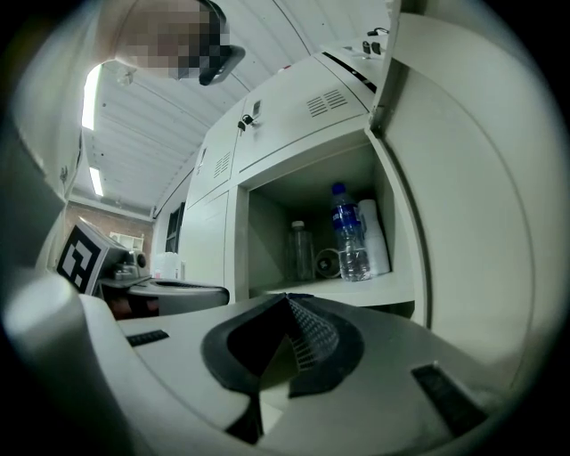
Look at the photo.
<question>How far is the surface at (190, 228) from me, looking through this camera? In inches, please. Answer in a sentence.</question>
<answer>Along the camera's viewing axis, the surface at (190, 228) is 14 in out.</answer>
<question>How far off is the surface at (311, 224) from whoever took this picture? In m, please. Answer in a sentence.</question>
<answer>The surface at (311, 224) appears at a camera distance of 0.50 m.</answer>
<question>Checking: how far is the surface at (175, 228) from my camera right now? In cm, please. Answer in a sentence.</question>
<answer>The camera is separated from the surface at (175, 228) by 264 cm.</answer>
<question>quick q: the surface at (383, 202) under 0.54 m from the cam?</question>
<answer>Yes</answer>
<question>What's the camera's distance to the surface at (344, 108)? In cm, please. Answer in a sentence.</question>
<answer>From the viewpoint of this photo, the surface at (344, 108) is 16 cm away.</answer>
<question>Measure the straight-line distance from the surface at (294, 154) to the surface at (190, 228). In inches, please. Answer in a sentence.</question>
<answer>The real-world distance between the surface at (294, 154) and the surface at (190, 228) is approximately 14 in.</answer>
